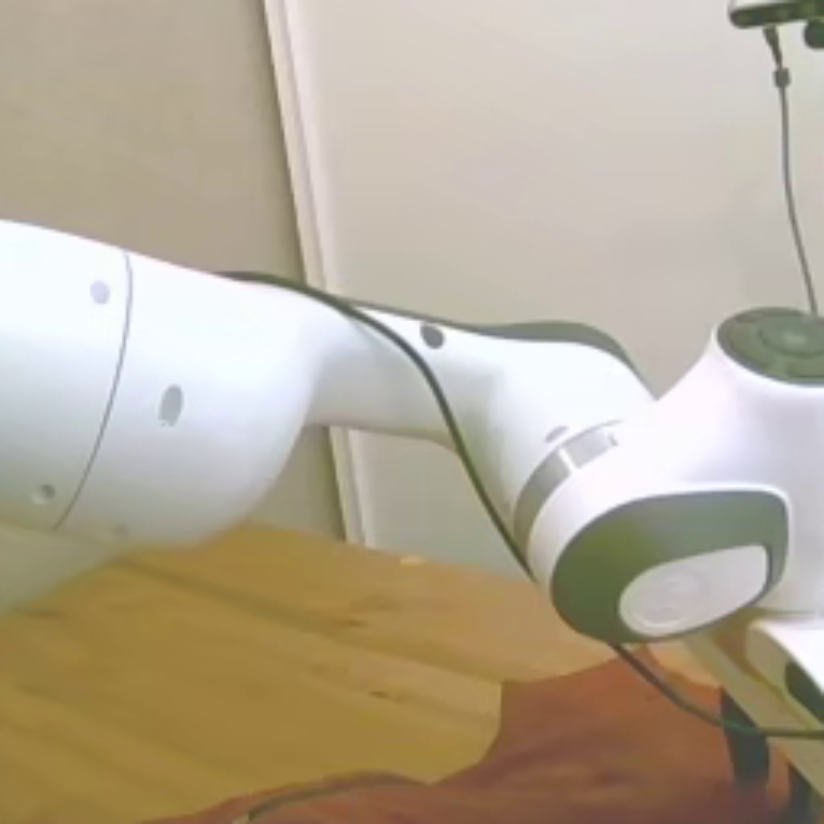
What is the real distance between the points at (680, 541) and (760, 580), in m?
0.051
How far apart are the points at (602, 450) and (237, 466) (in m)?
0.185
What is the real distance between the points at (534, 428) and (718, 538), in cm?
10.2
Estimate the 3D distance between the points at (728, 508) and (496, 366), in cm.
13.7
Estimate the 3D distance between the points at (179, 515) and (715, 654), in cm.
38.6
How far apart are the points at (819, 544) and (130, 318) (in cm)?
32.7
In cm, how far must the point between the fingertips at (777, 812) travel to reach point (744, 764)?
3.7
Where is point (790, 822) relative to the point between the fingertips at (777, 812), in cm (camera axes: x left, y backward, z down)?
0.4, 3.7, -0.7
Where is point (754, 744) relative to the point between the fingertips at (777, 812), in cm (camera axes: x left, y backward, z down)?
1.6, 1.0, -4.3
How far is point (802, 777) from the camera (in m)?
0.681
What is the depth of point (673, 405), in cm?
55.4
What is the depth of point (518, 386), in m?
0.613
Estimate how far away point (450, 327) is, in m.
0.619
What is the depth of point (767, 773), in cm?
76.5
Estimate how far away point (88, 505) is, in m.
0.429
